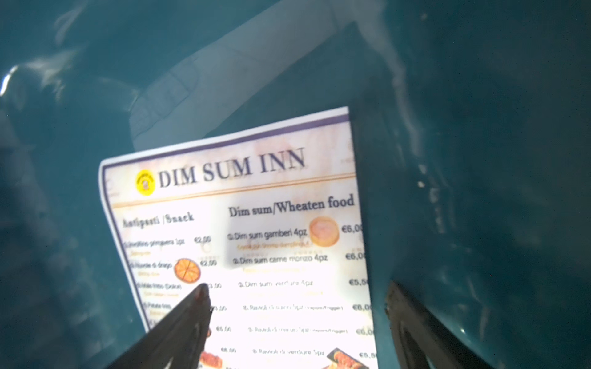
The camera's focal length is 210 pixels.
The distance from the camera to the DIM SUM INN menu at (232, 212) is 101 mm.
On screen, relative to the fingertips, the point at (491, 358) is lower.
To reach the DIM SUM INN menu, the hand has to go left.
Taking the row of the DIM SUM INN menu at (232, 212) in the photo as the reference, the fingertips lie below it.
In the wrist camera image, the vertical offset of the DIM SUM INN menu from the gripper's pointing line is 29 mm up.
